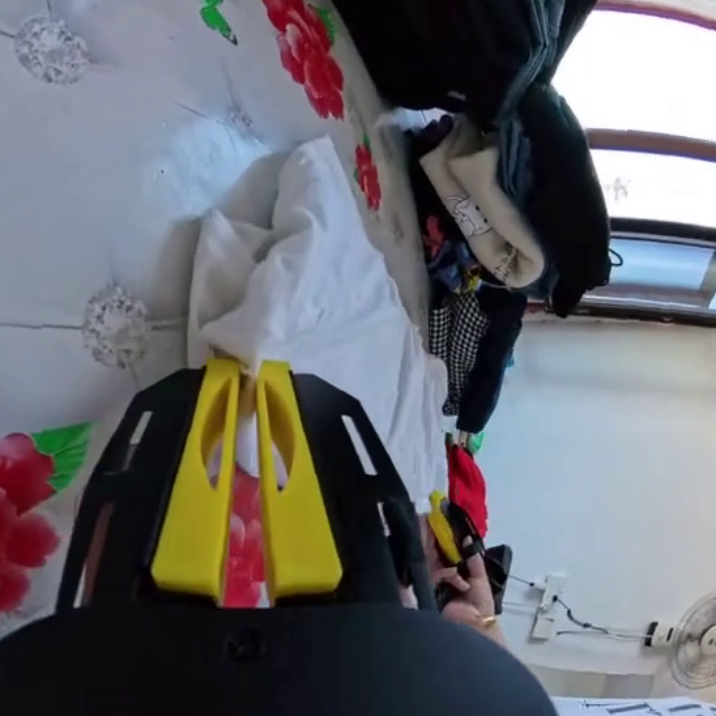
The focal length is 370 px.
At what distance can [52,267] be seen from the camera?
0.111 meters

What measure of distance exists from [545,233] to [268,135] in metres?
0.559

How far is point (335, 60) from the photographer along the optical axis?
0.370 meters

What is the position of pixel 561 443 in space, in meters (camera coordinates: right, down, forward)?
(1.264, 0.499, 2.104)

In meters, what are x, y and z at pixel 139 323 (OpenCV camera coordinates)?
(-0.104, -0.017, 0.155)

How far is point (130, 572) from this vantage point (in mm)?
51

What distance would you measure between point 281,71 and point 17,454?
345 mm

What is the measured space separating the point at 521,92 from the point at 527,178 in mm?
144

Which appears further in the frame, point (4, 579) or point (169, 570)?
point (4, 579)

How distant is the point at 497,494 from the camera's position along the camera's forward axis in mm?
2099

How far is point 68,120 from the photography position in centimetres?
10.6

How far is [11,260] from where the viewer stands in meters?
0.093

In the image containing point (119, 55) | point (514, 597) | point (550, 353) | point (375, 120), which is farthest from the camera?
point (550, 353)

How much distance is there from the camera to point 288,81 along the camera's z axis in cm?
27.5

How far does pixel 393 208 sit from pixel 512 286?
309 mm

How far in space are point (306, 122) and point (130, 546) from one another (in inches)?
14.18

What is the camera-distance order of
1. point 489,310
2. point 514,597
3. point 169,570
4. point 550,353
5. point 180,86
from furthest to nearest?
1. point 550,353
2. point 514,597
3. point 489,310
4. point 180,86
5. point 169,570

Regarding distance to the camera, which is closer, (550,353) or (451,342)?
(451,342)

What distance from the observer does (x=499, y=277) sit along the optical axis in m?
0.722

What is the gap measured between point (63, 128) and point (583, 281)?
2.681 feet

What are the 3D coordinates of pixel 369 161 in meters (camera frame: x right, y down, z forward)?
(0.026, -0.263, 0.464)

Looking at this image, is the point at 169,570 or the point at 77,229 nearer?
the point at 169,570

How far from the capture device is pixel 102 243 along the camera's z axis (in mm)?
133
